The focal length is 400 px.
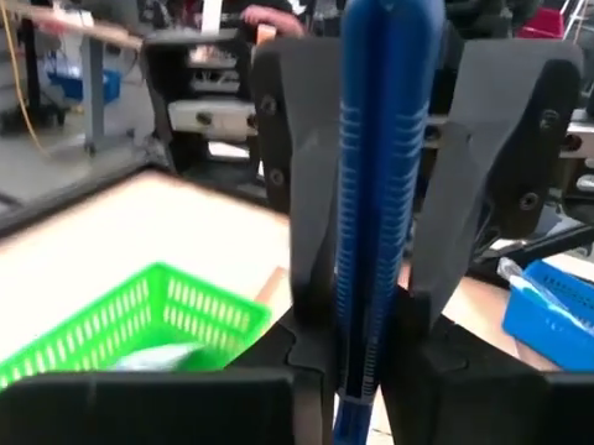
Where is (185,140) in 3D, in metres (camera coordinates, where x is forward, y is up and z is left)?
(0.164, 0.033, 0.045)

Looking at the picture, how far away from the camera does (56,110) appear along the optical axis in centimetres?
285.3

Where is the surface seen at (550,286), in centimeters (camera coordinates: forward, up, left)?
(48.4, -8.0, -31.8)

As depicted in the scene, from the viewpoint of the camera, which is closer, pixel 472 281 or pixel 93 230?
pixel 93 230

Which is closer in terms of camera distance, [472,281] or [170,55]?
[170,55]

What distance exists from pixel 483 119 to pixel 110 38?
7.586 feet

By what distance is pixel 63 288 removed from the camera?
368 millimetres

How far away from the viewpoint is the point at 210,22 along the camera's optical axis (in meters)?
2.192

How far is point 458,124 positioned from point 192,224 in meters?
0.440

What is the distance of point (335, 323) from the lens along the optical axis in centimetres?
7.8

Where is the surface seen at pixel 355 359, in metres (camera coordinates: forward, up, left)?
(0.081, -0.028, -0.012)

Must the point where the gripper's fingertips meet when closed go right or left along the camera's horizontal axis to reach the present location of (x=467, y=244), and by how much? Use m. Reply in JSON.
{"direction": "right", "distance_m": 0.022}

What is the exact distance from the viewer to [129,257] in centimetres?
42.4

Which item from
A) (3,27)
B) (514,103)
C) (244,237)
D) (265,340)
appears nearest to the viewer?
(265,340)

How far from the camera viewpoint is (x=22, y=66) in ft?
8.129

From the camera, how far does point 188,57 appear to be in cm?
15.3

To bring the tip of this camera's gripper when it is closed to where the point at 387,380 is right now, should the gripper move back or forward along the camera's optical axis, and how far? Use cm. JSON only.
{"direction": "back", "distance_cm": 2.6}

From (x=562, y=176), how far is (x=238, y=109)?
0.118 m

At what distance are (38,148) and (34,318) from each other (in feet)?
8.642

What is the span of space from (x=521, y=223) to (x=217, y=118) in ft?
0.372

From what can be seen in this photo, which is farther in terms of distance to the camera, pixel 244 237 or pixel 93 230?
pixel 244 237

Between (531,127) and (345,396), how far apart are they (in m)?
0.088

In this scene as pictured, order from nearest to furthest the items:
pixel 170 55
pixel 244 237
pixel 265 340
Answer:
pixel 265 340
pixel 170 55
pixel 244 237

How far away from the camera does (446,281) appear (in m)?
0.076

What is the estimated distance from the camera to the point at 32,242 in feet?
1.360

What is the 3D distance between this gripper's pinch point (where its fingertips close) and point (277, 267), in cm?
35.7

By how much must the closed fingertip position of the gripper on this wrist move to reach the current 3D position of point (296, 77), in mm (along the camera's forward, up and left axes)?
(10, 63, 16)
